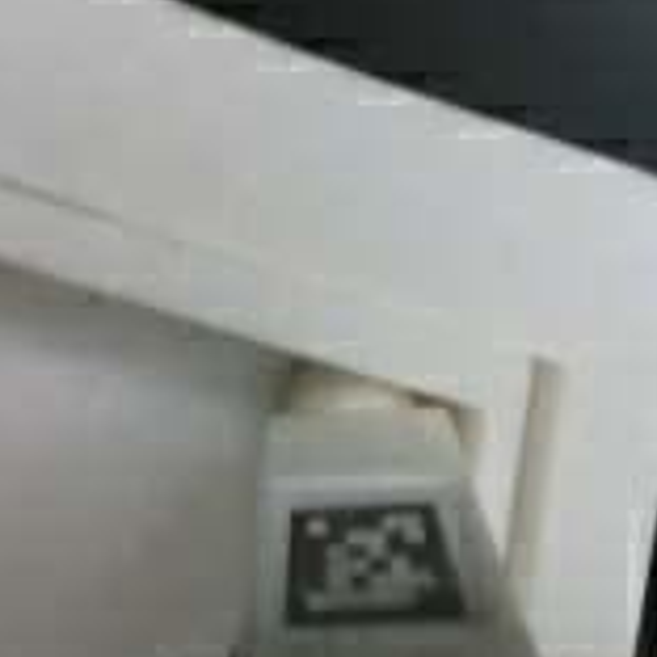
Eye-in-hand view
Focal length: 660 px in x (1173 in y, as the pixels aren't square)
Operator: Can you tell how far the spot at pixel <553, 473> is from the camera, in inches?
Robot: ~4.4 inches
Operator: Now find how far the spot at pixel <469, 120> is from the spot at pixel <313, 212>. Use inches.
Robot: ~1.0 inches
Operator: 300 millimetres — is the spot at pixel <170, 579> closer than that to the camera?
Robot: yes
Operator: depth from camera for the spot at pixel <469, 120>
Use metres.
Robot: ~0.106 metres
